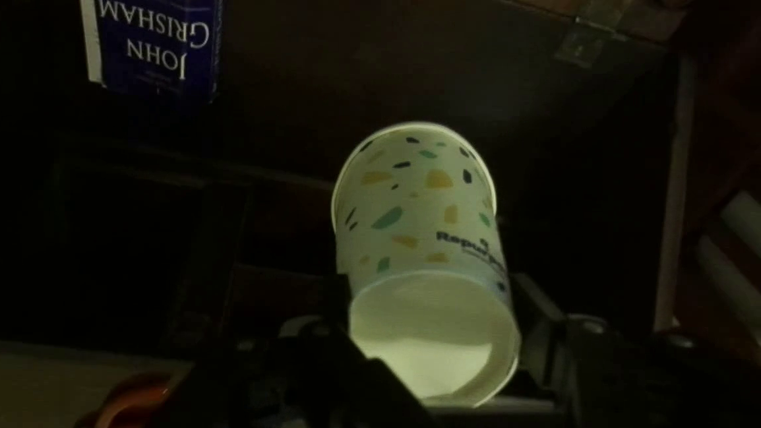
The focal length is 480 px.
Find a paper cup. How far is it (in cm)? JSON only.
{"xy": [419, 252], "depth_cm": 15.1}
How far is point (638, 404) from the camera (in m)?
0.090
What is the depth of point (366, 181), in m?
0.195
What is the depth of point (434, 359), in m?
0.162
